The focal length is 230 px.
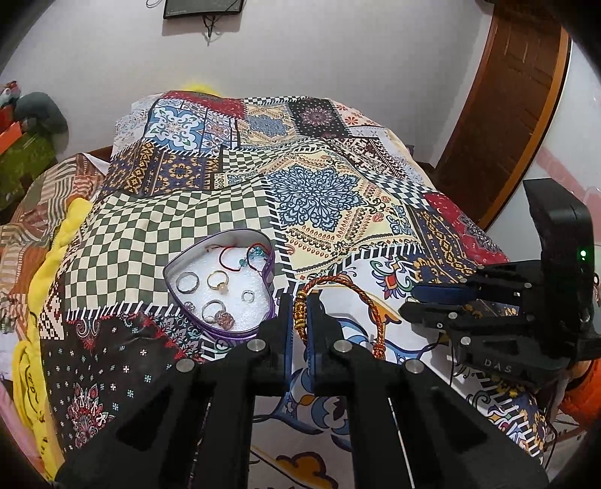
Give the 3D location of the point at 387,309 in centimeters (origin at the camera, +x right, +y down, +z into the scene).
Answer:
(6.8, 5.2, 16.9)

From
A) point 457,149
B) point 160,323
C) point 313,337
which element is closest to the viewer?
point 313,337

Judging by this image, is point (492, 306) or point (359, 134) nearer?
point (492, 306)

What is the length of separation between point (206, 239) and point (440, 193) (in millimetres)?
410

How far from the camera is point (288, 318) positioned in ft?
0.317

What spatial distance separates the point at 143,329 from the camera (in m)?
0.153

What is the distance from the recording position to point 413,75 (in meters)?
1.194

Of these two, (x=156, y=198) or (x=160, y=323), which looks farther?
(x=156, y=198)

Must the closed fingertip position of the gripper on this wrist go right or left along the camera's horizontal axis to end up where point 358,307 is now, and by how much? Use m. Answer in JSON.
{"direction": "right", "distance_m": 0.044}

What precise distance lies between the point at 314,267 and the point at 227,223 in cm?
10.5

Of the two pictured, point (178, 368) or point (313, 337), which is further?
point (313, 337)

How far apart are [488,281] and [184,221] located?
0.303 m

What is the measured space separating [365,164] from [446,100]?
1.805 metres

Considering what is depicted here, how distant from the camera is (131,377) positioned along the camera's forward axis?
11.9cm

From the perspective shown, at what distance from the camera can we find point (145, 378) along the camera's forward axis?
0.122 meters

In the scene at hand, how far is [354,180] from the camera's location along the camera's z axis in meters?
0.300

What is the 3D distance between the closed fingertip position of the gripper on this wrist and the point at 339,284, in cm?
6.1

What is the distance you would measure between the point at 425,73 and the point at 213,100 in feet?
5.243

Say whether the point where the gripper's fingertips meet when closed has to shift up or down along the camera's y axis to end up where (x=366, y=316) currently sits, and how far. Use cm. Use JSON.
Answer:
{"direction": "down", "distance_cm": 2.0}

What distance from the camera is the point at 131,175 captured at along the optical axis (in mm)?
271

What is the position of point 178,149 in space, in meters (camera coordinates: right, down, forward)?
(-0.230, -0.175, 0.364)

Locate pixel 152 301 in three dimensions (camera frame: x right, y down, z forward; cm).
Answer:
(-13.6, 5.4, 17.5)

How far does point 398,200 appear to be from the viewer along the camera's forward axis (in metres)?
0.283

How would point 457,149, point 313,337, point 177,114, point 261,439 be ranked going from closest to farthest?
1. point 313,337
2. point 261,439
3. point 177,114
4. point 457,149

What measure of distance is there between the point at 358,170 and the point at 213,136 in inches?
11.71

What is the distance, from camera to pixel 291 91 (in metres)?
1.156

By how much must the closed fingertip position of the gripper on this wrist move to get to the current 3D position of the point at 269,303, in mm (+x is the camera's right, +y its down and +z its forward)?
(-23, 10, 36)
